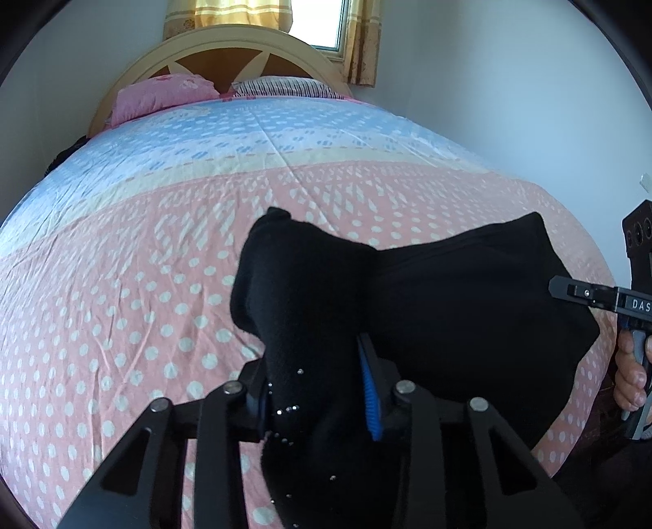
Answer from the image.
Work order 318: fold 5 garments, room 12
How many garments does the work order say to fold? 5 garments
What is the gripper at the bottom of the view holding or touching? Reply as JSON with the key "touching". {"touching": "black fabric item"}
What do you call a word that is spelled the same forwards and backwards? It is called a palindrome.
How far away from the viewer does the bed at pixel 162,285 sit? 0.161 m, roughly.
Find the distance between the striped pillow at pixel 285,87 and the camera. Looks like 1.106 m.
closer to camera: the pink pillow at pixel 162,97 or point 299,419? Pretty sure it's point 299,419.
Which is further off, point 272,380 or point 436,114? Point 436,114 is further away.
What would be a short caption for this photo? Gripper handling black cloth over a bed
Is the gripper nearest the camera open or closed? Its jaws look spread apart, so it appears open.
